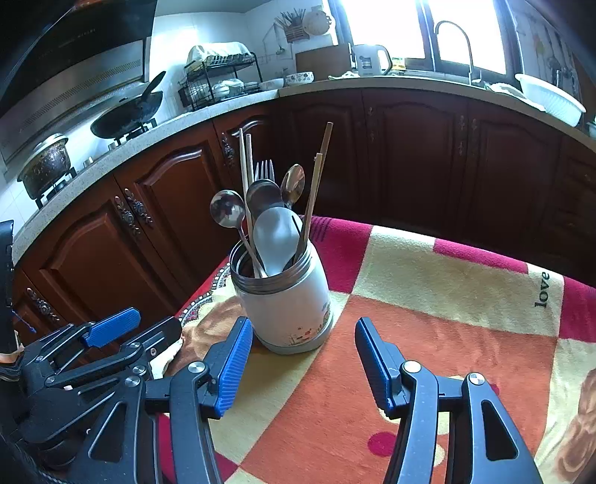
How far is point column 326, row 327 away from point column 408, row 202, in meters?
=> Close to 0.877 m.
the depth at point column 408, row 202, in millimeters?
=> Depth: 926 mm.
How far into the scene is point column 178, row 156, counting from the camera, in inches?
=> Looks like 24.3 in.
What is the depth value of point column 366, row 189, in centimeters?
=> About 100.6 cm.
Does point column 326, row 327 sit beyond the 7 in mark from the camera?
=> Yep.
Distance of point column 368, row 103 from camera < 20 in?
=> Nope.
